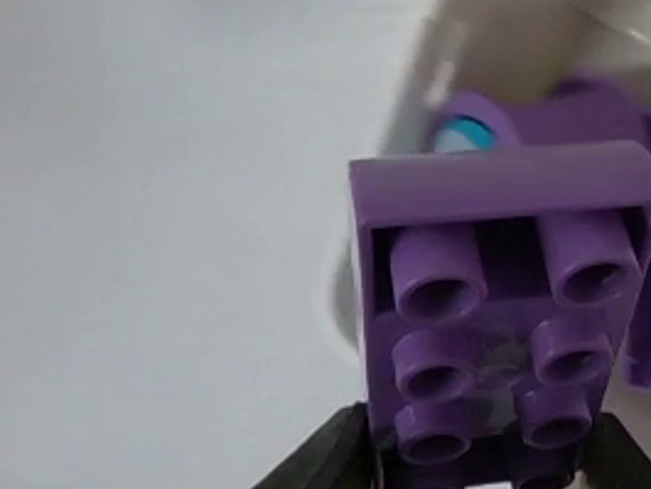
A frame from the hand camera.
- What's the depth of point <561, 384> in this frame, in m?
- Looks like 0.111 m.
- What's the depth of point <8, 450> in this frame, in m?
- Looks like 0.430 m.
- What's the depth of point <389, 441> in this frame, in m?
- Looks like 0.128 m.
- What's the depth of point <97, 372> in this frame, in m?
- Looks like 0.376 m.
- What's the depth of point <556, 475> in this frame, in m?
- Looks like 0.131 m.
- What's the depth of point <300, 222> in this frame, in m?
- Looks like 0.293 m.
